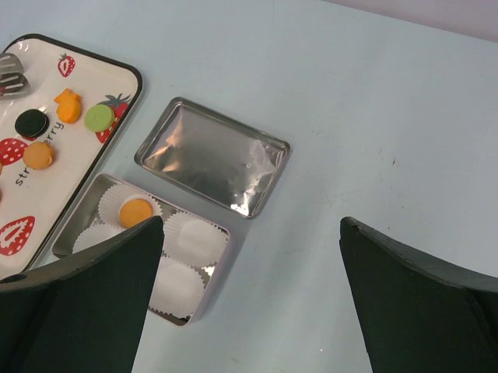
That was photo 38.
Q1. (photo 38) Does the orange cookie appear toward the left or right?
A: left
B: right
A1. A: left

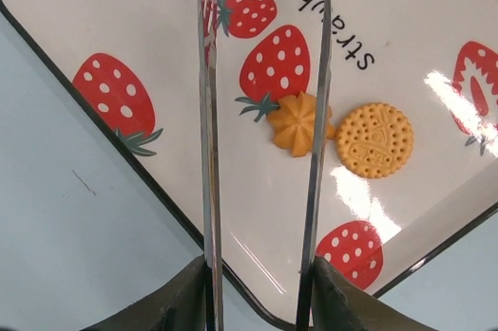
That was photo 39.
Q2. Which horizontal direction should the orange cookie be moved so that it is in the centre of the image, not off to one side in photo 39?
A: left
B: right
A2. A: left

